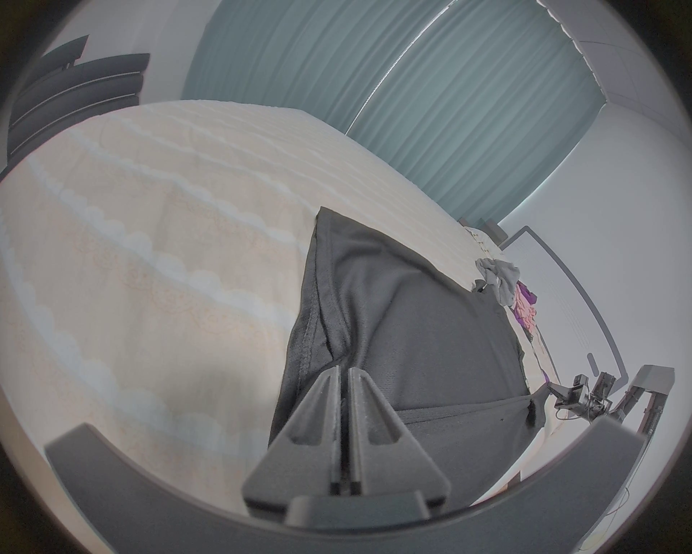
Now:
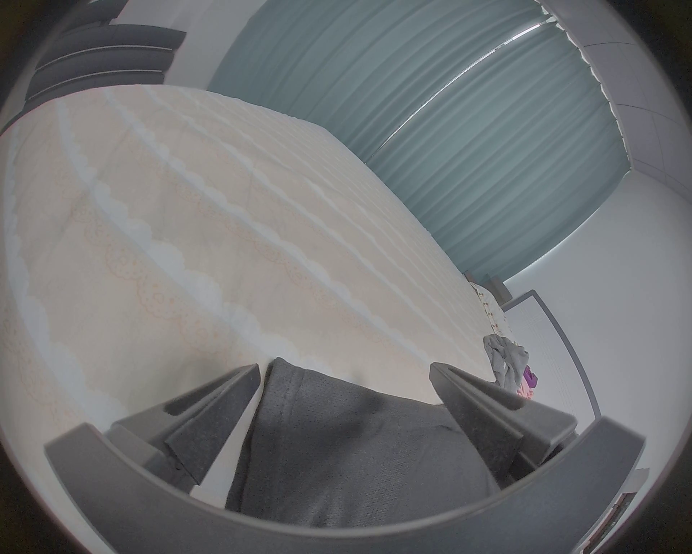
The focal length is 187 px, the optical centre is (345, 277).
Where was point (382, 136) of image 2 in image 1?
[357, 105]
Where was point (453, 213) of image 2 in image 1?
[437, 165]
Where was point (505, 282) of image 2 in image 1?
[499, 224]
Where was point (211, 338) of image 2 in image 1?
[290, 201]
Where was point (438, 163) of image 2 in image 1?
[414, 121]
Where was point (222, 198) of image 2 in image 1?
[270, 157]
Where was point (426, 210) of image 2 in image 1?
[411, 167]
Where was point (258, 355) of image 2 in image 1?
[312, 210]
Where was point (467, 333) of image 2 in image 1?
[455, 250]
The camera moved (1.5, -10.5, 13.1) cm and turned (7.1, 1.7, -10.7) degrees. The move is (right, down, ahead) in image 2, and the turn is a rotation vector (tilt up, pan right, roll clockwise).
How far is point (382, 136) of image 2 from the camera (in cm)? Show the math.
In image 1: (357, 105)
Lens distortion: too large to triangulate
Depth ≈ 114.3 cm
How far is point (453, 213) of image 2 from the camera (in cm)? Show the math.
In image 1: (437, 165)
Lens distortion: too large to triangulate
Depth ≈ 134.5 cm
